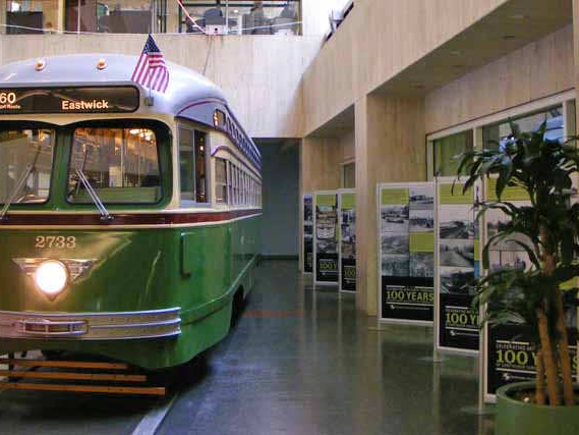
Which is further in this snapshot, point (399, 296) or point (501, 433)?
point (399, 296)

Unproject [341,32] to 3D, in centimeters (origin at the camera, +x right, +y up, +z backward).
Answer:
(102, 365, -1359)

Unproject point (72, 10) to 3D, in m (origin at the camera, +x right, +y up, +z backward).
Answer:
(-6.08, 5.80, -19.05)

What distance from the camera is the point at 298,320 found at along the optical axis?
11.0 metres

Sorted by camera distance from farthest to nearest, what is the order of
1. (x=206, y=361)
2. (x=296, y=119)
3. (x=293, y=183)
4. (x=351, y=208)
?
(x=293, y=183) → (x=296, y=119) → (x=351, y=208) → (x=206, y=361)

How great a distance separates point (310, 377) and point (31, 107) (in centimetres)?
391

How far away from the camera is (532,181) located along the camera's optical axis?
14.4ft

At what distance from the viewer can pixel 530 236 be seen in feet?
14.5

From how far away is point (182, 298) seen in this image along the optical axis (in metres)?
6.04

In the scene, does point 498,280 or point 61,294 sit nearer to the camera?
point 498,280

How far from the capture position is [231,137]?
8306 millimetres

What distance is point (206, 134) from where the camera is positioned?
22.2 ft

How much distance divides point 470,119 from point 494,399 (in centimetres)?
476

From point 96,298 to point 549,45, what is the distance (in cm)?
556

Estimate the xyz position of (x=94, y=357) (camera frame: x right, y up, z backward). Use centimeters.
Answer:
(-221, -158, -769)

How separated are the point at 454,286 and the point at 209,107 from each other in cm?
337

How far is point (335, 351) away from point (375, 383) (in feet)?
5.18

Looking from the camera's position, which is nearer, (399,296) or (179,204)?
(179,204)

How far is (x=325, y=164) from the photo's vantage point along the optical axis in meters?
18.1

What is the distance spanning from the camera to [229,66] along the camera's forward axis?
60.2ft

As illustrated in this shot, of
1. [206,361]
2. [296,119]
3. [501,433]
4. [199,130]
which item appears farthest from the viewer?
[296,119]

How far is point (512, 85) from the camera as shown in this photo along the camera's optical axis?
8.52 meters

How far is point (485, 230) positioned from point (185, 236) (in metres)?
2.65
